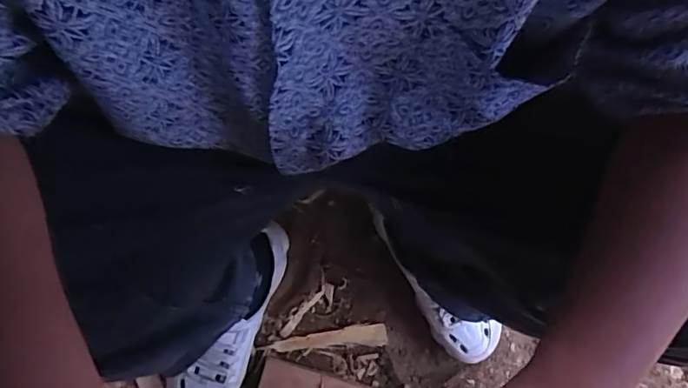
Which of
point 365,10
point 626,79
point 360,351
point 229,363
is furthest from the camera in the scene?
point 360,351

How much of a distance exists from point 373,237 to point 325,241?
7.7cm

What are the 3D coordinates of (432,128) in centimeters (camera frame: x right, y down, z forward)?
(6.1, -4.6, 37.1)

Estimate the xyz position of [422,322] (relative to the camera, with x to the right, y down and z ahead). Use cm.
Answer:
(11.6, 18.9, 78.6)

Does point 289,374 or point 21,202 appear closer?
point 21,202

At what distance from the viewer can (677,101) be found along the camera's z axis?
314 millimetres

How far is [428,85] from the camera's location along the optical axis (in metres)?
0.351

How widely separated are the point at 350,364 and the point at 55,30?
0.615 meters

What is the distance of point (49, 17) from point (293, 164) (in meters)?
0.190

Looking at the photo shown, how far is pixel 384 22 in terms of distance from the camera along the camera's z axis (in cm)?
30.9

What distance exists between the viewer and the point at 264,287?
0.693 metres

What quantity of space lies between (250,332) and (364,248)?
0.214m

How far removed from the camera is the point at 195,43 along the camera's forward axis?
1.046 feet

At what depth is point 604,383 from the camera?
10.56 inches

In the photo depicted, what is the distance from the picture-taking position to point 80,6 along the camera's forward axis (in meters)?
0.246

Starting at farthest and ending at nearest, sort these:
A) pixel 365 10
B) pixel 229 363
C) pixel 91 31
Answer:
pixel 229 363 > pixel 365 10 > pixel 91 31

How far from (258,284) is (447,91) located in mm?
413

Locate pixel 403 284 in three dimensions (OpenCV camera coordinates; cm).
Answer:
(8.9, 13.5, 79.9)

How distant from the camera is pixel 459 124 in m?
0.367

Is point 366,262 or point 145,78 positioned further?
point 366,262

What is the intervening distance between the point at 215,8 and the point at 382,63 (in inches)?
4.59

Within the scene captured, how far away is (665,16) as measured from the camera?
279 mm

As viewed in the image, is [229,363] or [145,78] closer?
[145,78]
